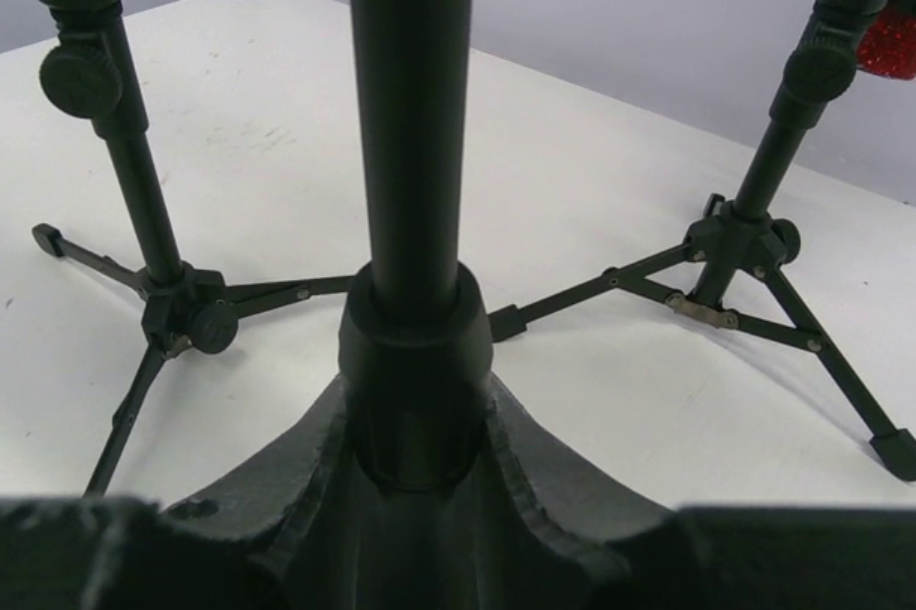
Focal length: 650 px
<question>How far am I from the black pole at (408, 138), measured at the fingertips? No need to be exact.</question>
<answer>9 cm away.</answer>
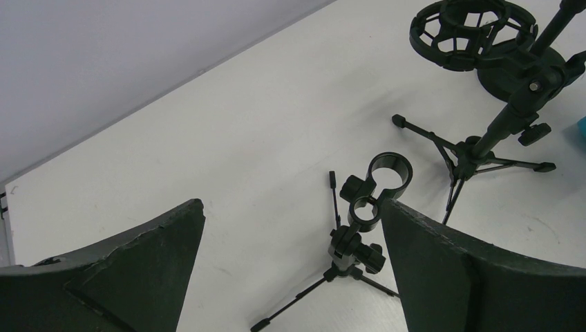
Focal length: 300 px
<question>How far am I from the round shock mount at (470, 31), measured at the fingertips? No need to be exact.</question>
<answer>21 cm away.</answer>
